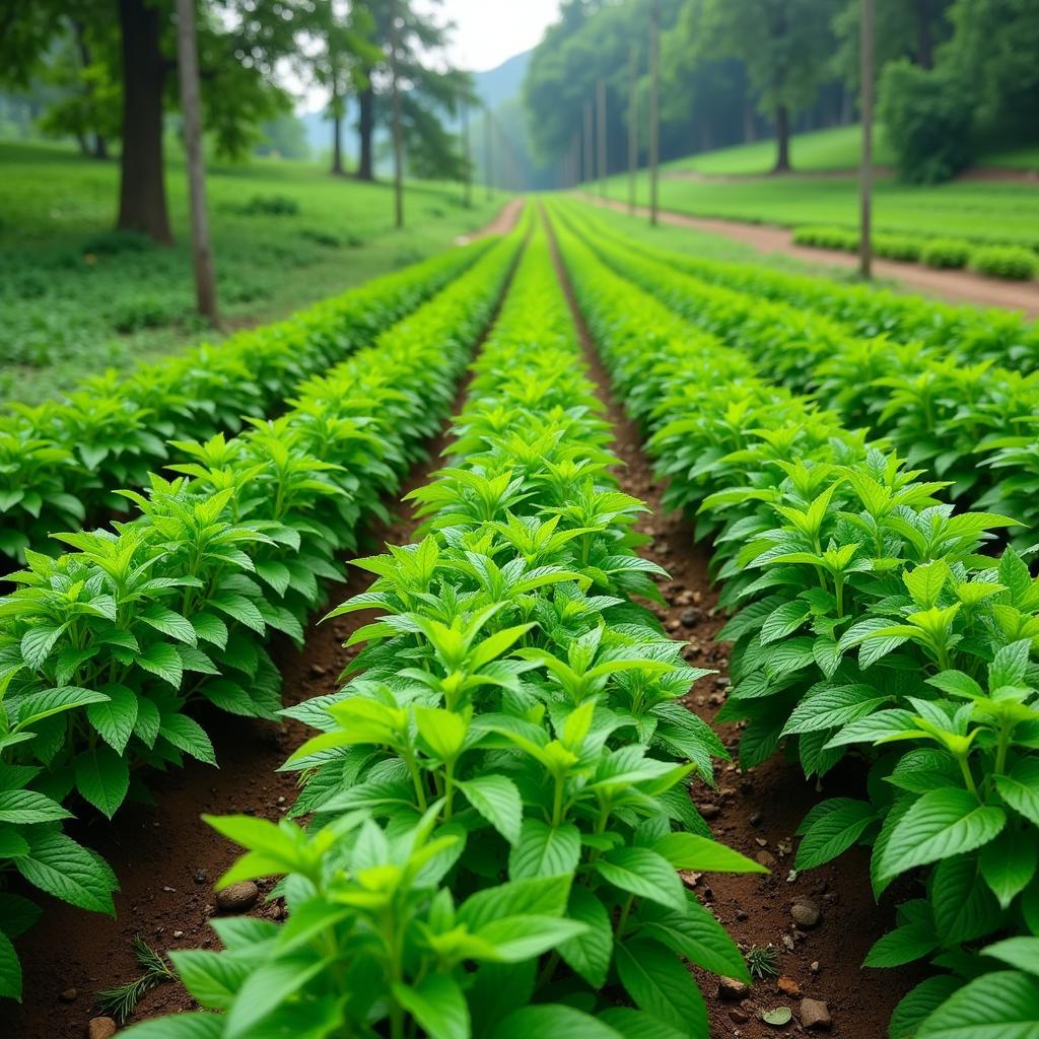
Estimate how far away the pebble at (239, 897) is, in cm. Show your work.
Opposite edges: (214, 897), (259, 897)
Real span ≈ 16.3 cm
Span in the image = 259 - 214 = 45 px
Focal length ≈ 830 px
Depth = focal length * real span / span in the image = 830 * 16.3 / 45 = 300.6 cm
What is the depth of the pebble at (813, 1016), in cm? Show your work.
Opposite edges: (798, 1015), (831, 1015)
Real span ≈ 9.8 cm
Span in the image = 831 - 798 = 33 px
Depth = focal length * real span / span in the image = 830 * 9.8 / 33 = 246.5 cm
